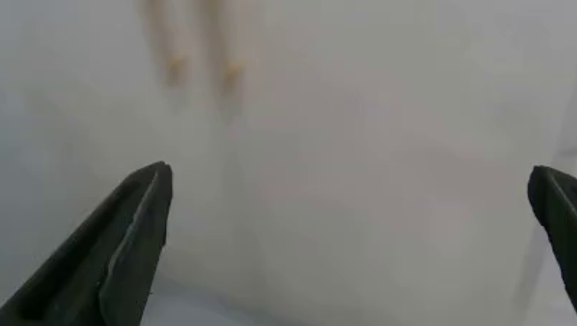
What depth would a depth sensor at the camera report for the door handles at pixel x=217, y=26? Tell me briefly. Answer: The door handles at pixel x=217, y=26 appears at a camera distance of 0.533m.
Along the viewing direction, how far away is pixel x=342, y=299? Tell me briefly. Answer: From the lens, pixel x=342, y=299 is about 0.765m away.
Estimate the camera's range to pixel x=272, y=173. Tell me briefly. Answer: Pixel x=272, y=173 has a depth from the camera of 0.640m.
Is pixel x=289, y=142 more in the foreground than pixel x=71, y=258? Return a boolean. Answer: false
Between pixel x=355, y=277 and pixel x=207, y=319, which is nearer the lens? Tell me briefly. Answer: Comparing pixel x=207, y=319 with pixel x=355, y=277, the nearer to the camera is pixel x=355, y=277.
What is the distance between the camera and pixel x=440, y=9? Tell me briefly. Answer: Pixel x=440, y=9 appears at a camera distance of 0.415m.
Not the pixel distance, the real one: how far is the door handles at pixel x=217, y=26 from pixel x=342, y=299? Tell me briefly. Answer: The actual distance between the door handles at pixel x=217, y=26 and pixel x=342, y=299 is close to 0.468m.
